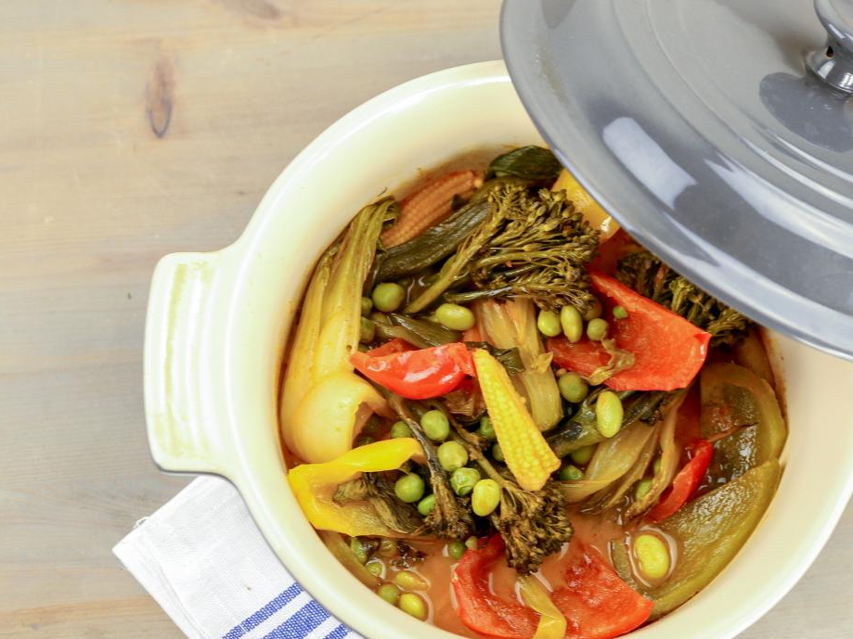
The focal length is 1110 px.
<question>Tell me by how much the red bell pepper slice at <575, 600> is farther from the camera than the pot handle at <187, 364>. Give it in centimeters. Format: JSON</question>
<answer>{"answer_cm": 5.4}</answer>
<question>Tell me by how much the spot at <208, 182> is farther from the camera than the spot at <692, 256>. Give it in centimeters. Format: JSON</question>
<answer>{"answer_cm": 15.8}</answer>
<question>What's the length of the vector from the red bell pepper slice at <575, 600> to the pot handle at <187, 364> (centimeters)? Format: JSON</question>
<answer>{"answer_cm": 16.2}</answer>
